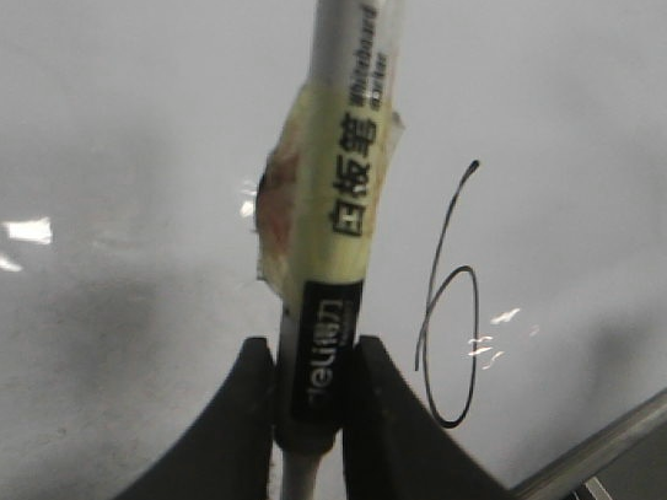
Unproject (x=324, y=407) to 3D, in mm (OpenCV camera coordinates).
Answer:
(-1, 26, 104)

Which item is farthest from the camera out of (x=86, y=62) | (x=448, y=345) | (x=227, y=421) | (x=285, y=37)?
(x=448, y=345)

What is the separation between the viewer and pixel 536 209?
27.5 cm

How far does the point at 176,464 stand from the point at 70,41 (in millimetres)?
116

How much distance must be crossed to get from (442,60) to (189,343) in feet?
0.44

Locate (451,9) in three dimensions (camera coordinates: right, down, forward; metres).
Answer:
(0.043, -0.089, 0.220)

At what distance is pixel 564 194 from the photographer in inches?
11.38

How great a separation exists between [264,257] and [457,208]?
0.14 m

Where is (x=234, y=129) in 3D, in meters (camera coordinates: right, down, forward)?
(-0.029, -0.035, 0.174)

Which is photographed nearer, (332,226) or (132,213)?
(332,226)

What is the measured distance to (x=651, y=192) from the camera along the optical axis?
1.148 ft

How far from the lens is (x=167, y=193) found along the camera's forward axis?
0.540ft

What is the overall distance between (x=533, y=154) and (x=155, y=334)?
18.1cm

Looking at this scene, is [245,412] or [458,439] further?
[458,439]

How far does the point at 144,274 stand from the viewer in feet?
0.54

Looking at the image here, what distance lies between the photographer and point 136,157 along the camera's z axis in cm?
15.8

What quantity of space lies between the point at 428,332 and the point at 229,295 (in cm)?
8.8

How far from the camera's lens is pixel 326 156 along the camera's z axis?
0.09 m

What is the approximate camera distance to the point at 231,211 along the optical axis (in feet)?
0.58

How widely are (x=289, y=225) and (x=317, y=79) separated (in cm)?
2.4

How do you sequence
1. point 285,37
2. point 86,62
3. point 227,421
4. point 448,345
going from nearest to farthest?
1. point 227,421
2. point 86,62
3. point 285,37
4. point 448,345

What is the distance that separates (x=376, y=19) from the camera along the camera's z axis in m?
0.09

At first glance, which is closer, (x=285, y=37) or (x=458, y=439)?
(x=285, y=37)
